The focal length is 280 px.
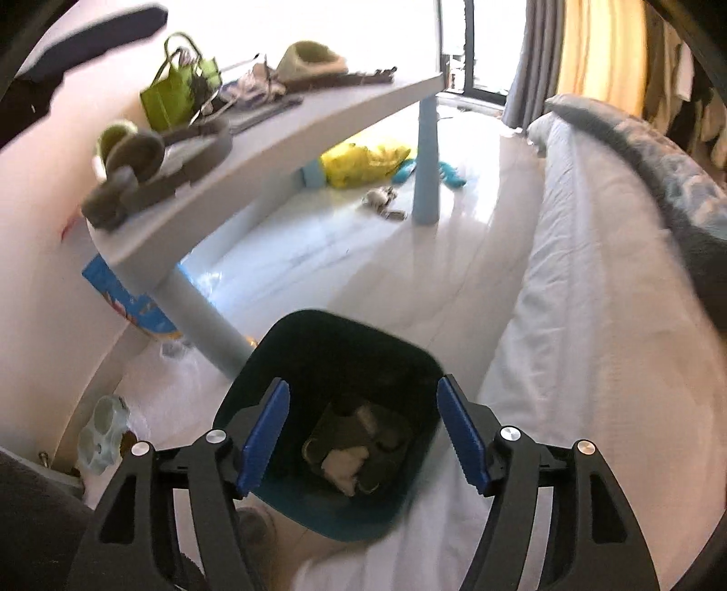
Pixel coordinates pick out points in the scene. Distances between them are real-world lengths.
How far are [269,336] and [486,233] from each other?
71.5 centimetres

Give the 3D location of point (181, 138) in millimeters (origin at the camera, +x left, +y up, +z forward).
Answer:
(260, 241, 280)

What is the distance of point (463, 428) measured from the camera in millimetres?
83

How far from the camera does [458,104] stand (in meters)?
1.523

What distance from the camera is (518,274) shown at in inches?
26.77

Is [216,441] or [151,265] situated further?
[151,265]

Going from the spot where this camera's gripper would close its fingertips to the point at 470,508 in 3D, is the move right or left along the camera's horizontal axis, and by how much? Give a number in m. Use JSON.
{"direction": "right", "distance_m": 0.074}

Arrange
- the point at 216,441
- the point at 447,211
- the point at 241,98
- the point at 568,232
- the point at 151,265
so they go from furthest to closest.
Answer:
the point at 447,211, the point at 241,98, the point at 568,232, the point at 151,265, the point at 216,441

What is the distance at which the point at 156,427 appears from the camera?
1.702 feet

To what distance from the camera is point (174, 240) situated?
206 mm

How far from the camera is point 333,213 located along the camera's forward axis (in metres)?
0.892

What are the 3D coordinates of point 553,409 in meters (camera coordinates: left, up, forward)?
(-0.126, -0.067, 0.145)

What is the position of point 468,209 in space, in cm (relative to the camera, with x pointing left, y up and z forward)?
(-34.8, 32.5, 84.3)

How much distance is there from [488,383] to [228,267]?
80.1cm

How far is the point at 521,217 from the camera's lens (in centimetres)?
80.7

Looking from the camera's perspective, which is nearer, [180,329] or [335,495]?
[180,329]

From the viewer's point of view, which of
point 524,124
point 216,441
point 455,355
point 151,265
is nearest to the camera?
point 216,441

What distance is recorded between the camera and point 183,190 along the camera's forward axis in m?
0.215

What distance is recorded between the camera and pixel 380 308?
66.7 cm

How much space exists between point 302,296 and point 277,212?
1.353 feet

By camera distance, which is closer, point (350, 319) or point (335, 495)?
point (350, 319)

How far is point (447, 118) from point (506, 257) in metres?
1.215

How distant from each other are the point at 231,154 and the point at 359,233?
1.938 feet

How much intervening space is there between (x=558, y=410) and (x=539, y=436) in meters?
0.021

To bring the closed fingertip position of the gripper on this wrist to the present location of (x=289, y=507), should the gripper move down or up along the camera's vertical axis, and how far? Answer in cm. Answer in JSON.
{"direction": "down", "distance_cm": 17.1}

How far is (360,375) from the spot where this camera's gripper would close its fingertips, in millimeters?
318

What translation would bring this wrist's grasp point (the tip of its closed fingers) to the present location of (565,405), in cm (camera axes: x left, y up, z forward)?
(-12.8, -2.6, 0.7)
